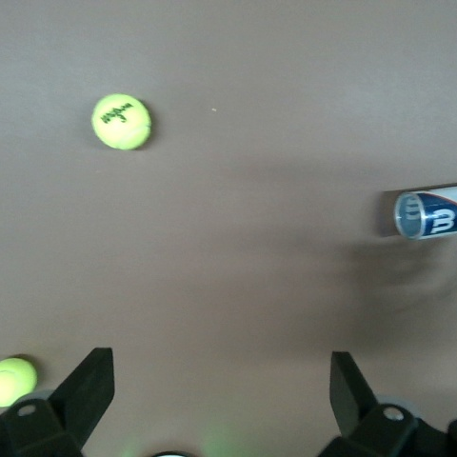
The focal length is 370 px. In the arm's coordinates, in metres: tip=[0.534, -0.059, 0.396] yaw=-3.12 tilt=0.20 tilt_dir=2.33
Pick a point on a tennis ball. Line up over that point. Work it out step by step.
Tennis ball: pixel (121, 118)
Where the gripper would land: (201, 211)
Gap right in the picture ≈ -0.091 m
Gap up in the picture ≈ 0.131 m
Picture right, in the arm's axes = (cos(yaw), sin(yaw)) = (cos(-3.12), sin(-3.12)) = (-1.000, -0.022)
Picture up, in the arm's axes = (-sin(yaw), cos(yaw)) = (0.022, -1.000)
Move = gap right × picture right + gap up × picture up = -0.091 × (-1.000, -0.022) + 0.131 × (0.022, -1.000) = (0.094, -0.129) m
New position = tip + move = (0.534, -0.059) + (0.094, -0.129) = (0.628, -0.188) m
Distance to move = √(0.094² + (-0.129)²) = 0.160 m
Already lined up (within 0.02 m)? 0.160 ≥ 0.02, so no
